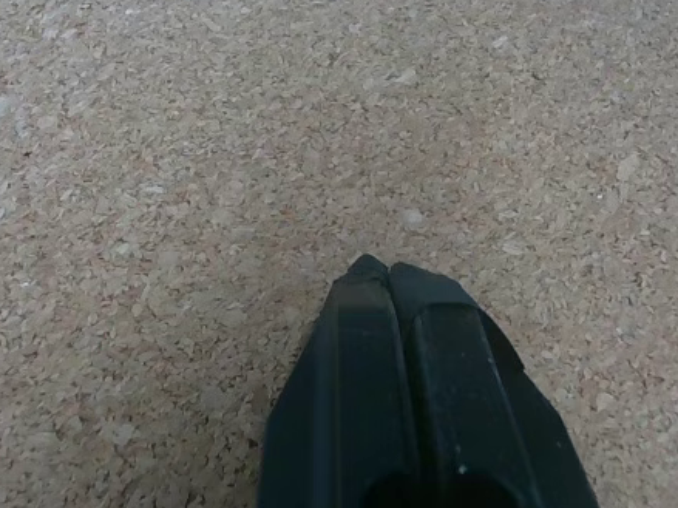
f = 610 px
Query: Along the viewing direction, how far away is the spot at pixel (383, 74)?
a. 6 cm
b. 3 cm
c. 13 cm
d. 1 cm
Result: c. 13 cm
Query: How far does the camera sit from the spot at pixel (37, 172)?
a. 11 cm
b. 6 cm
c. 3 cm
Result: a. 11 cm
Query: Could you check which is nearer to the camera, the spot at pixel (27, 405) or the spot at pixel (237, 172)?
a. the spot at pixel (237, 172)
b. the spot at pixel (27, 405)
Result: b. the spot at pixel (27, 405)
